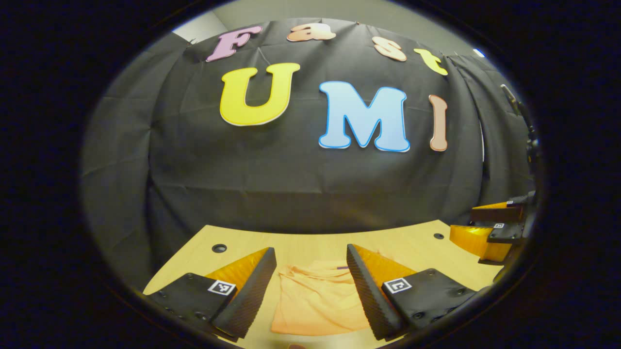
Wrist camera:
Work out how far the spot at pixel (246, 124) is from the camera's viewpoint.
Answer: about 54.8 cm
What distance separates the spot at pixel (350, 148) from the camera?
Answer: about 55.9 cm
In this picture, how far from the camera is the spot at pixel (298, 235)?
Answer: about 57.2 cm
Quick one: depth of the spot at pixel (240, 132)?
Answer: about 54.7 cm
